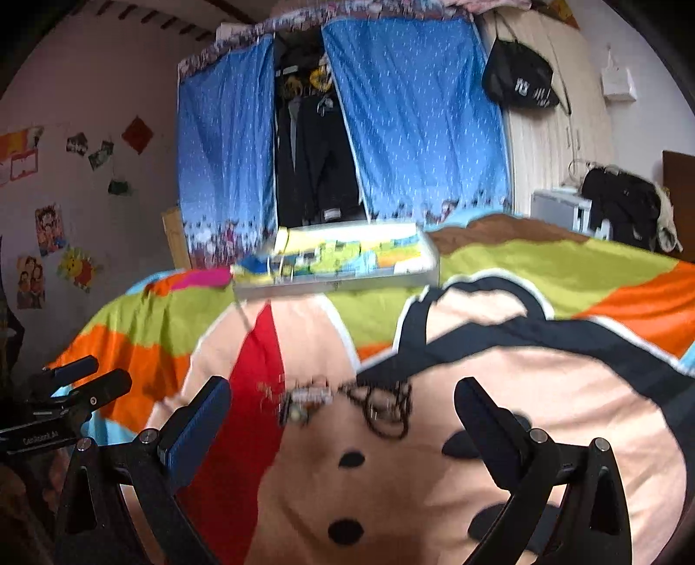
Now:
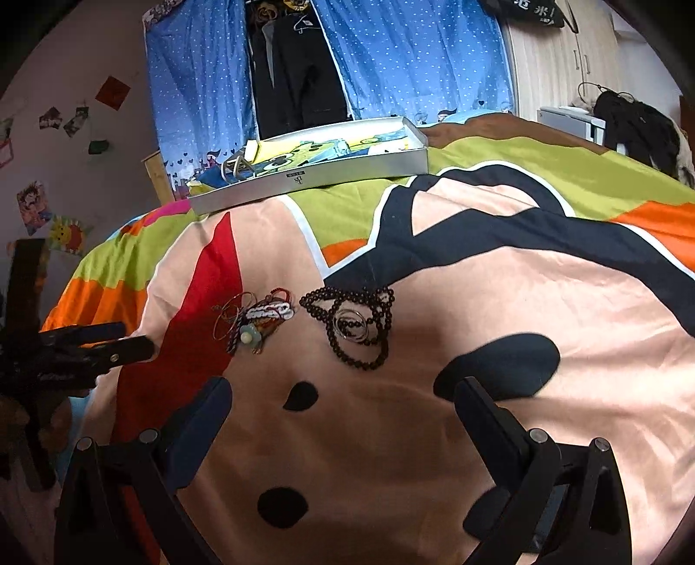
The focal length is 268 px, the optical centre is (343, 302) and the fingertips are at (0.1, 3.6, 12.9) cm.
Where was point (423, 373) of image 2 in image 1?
[435, 442]
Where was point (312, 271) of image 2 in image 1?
[347, 364]
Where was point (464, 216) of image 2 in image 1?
[465, 328]
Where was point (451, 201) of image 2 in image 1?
[456, 314]
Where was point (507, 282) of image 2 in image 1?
[495, 376]
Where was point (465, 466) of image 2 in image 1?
[468, 498]
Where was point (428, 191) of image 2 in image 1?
[439, 303]
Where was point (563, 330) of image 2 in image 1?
[534, 408]
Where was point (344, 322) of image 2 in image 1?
[375, 407]
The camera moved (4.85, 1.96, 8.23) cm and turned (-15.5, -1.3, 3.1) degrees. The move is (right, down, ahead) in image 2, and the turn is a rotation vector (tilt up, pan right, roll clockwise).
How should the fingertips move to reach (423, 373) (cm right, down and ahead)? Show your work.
Match in image 1: (435, 442)
Lens distortion: too large to triangulate
Estimated depth ≈ 18.9 cm
Right of the camera ≈ 6.0 cm
Down from the camera ≈ 5.3 cm
Offset = (right, down, depth) - fingertips = (6.0, 5.3, 18.9) - (0.1, 3.6, 12.9) = (5.9, 1.7, 6.0) cm
Is that point where the fingertips would close? no
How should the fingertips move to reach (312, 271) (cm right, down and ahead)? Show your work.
Match in image 1: (347, 364)
Lens distortion: small
Corrected for the turn = (347, 364) rotated by (15.5, 1.3, -3.1) degrees = (354, 290)
Disparity in x = 354 - 312 = 42 px
Pixels from centre = 354 - 343 = 11 px
Depth = (focal length · move right - pixels from centre · move ahead) / disparity = (268 · 4.85 - 11 · 8.23) / 42 = (1299.8 - 90.53) / 42 = 1209.27 / 42 = 28.8 cm
Right of the camera = (x - centre x) · depth / focal length = (312 - 343) · 28.8 / 268 = -3.3 cm
Down from the camera = (y - centre y) · depth / focal length = (271 - 302) · 28.8 / 268 = -3.3 cm
Offset = (right, down, depth) - fingertips = (-3.3, -3.3, 28.8) - (0.1, 3.6, 12.9) = (-3.4, -6.9, 15.9) cm
Is that point where the fingertips would close? no
